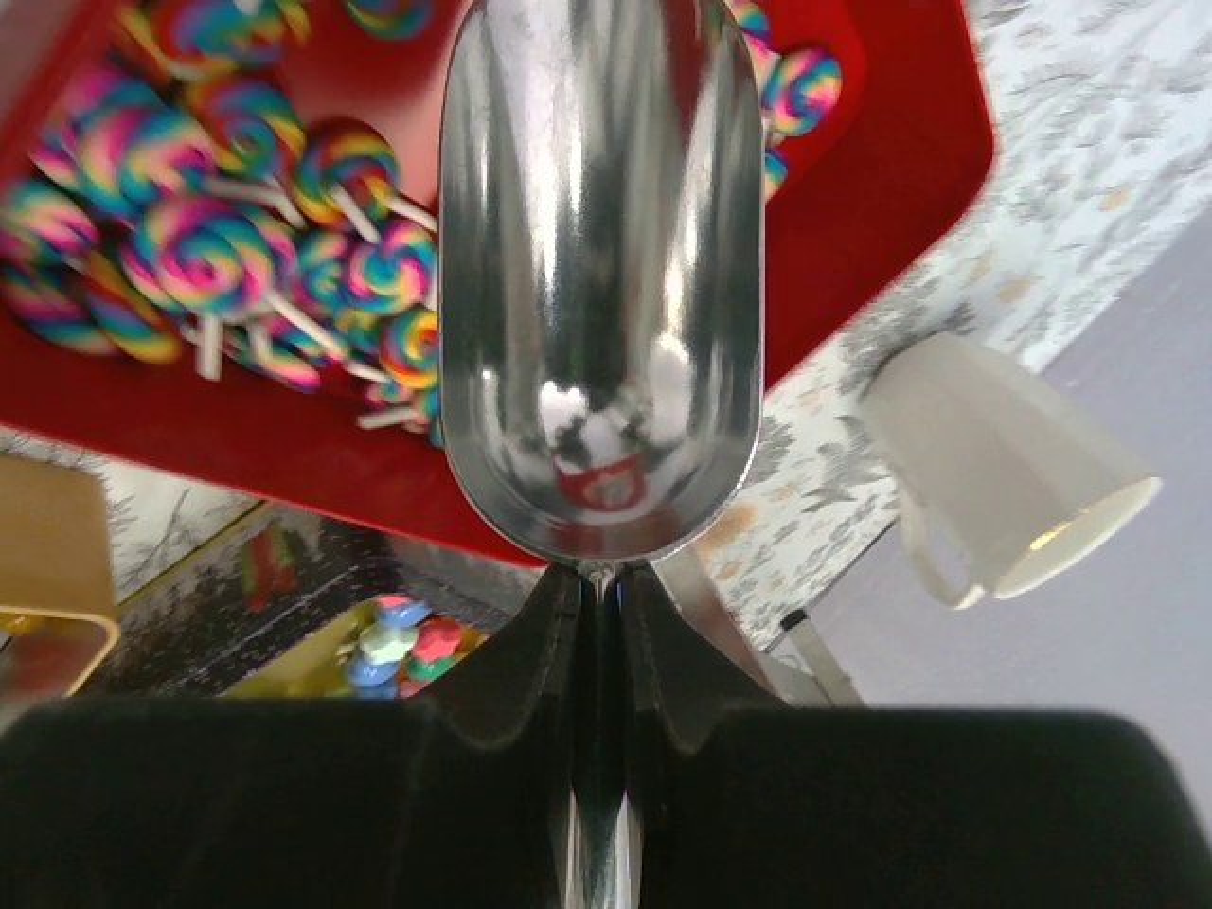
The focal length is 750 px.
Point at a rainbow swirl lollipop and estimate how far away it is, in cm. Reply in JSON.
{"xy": [802, 93], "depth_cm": 20.5}
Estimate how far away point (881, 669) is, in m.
0.58
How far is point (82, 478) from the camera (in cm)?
21.1
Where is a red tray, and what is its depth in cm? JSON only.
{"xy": [894, 165], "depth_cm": 20.6}
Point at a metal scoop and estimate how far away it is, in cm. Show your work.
Location: (599, 247)
Opposite edges: (442, 285), (760, 285)
Size in the image = 760 − 442 = 318 px
Physical size ≈ 5.2 cm
Distance from the camera = focal length × physical size ÷ size in the image = 750 × 5.2 ÷ 318 = 12.3 cm
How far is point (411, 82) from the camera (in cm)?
17.2
